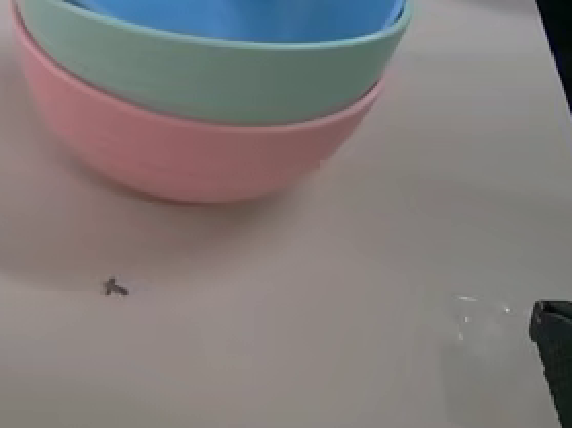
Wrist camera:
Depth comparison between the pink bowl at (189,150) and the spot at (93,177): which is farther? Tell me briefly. The spot at (93,177), by depth.
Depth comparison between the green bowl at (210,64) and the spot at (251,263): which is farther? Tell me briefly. The spot at (251,263), by depth.
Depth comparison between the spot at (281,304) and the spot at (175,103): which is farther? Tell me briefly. The spot at (281,304), by depth.
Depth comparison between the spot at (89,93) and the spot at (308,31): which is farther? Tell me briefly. The spot at (308,31), by depth.
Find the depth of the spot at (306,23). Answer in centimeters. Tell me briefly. Close to 32.3 cm.
